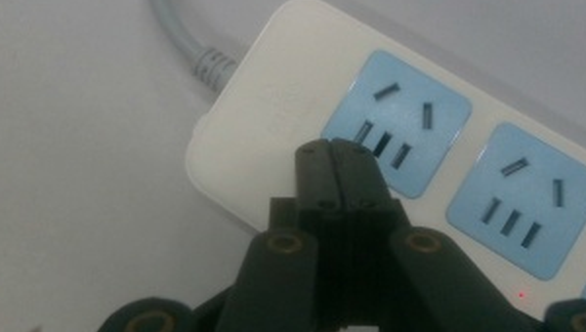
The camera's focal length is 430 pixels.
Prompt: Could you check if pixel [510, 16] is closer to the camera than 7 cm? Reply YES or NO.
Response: NO

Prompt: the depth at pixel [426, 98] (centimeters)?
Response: Approximately 12.5 cm

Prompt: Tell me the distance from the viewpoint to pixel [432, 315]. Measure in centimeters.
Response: Approximately 5.6 cm

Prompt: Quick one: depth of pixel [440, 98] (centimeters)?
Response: Approximately 12.4 cm

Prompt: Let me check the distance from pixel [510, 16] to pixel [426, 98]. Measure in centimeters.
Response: Approximately 6.2 cm

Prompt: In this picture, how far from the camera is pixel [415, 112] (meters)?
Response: Approximately 0.125 m

